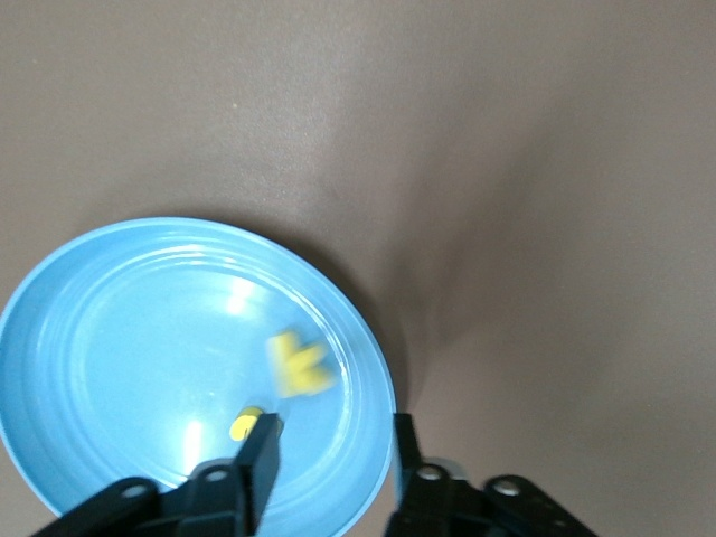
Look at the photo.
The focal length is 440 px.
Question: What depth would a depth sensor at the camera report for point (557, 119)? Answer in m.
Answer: 0.192m

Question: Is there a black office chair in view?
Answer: nope

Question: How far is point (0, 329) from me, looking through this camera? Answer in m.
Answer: 0.202m

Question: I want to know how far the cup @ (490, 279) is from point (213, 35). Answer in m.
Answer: not in frame

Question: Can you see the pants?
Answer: nope

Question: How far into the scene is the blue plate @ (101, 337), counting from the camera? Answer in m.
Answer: 0.221m

